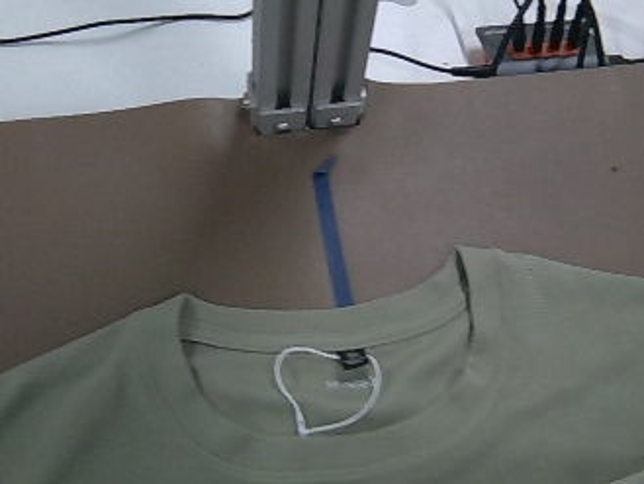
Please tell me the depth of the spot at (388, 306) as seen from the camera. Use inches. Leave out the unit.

18.9

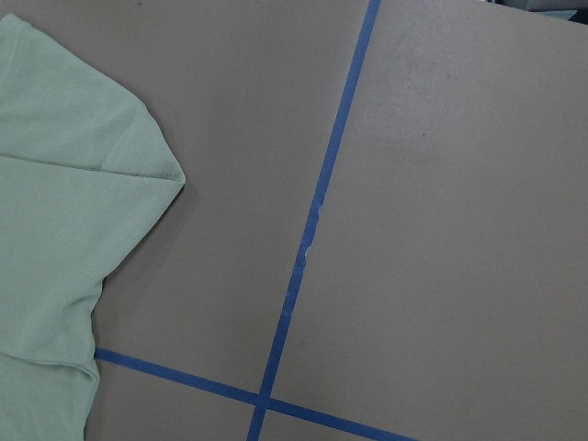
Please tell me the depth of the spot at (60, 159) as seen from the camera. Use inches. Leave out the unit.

15.6

